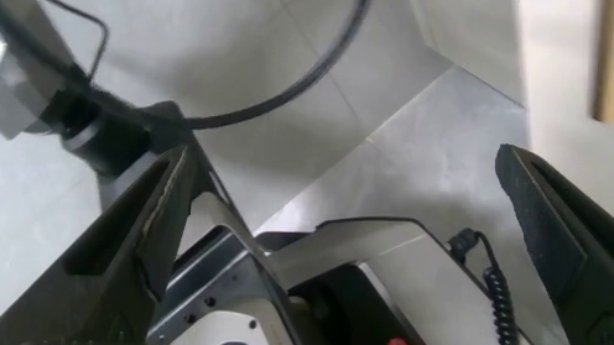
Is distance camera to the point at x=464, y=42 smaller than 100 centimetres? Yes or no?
Yes
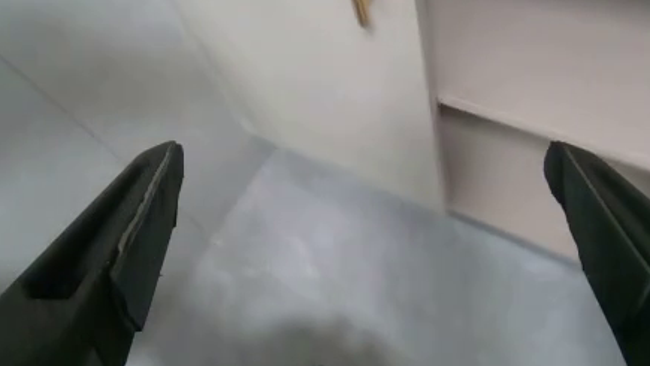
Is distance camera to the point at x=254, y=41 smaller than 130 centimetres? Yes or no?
Yes
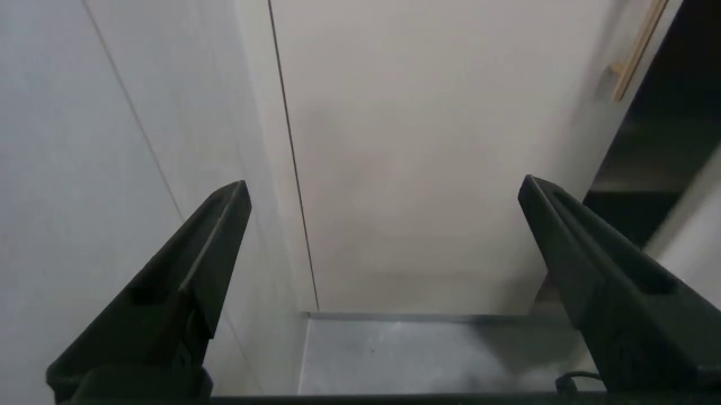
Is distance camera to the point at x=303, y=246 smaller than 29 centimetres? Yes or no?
No
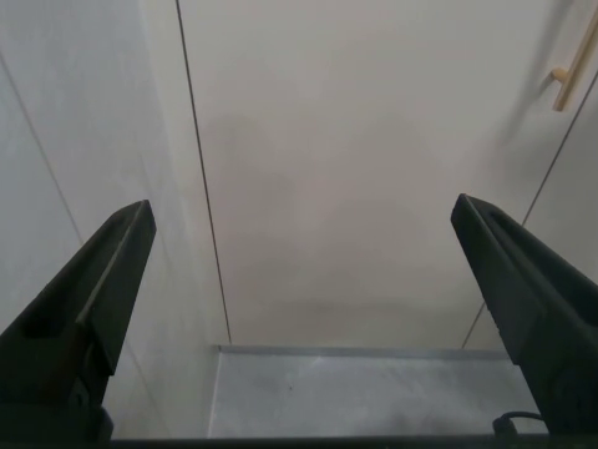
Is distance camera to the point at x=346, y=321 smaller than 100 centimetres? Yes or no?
Yes
